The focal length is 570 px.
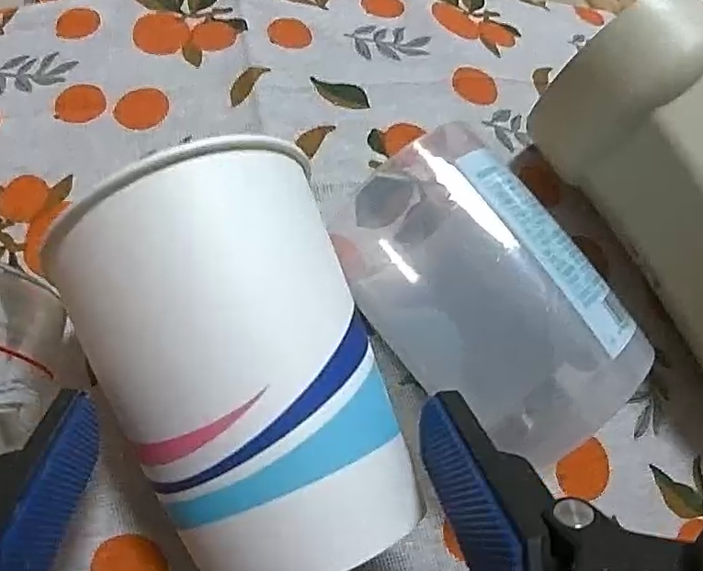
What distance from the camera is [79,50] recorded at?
19.6 cm

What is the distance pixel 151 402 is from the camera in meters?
0.099

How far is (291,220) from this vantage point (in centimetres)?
11.1

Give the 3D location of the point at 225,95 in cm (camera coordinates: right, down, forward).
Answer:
(-4.6, -7.1, 19.8)

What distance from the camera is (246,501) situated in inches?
3.73

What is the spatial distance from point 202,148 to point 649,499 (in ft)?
0.578

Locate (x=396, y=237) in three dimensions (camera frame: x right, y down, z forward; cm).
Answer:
(1.1, -1.1, 13.3)

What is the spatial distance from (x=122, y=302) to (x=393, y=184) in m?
0.068

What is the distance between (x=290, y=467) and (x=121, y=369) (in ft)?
0.124

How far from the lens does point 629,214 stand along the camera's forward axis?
0.170m

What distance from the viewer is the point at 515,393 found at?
12.6cm

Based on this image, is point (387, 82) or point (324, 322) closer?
point (324, 322)

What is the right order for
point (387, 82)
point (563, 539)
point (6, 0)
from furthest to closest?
point (6, 0)
point (387, 82)
point (563, 539)

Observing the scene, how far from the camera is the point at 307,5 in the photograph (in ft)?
0.761

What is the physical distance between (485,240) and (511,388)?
1.36 inches

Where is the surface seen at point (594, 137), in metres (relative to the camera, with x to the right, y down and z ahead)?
(0.078, -0.045, 0.163)

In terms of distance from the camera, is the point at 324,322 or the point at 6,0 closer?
the point at 324,322

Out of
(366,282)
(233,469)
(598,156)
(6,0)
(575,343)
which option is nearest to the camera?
(233,469)

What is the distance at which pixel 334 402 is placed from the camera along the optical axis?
102 millimetres

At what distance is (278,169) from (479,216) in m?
0.047

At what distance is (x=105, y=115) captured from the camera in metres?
0.184
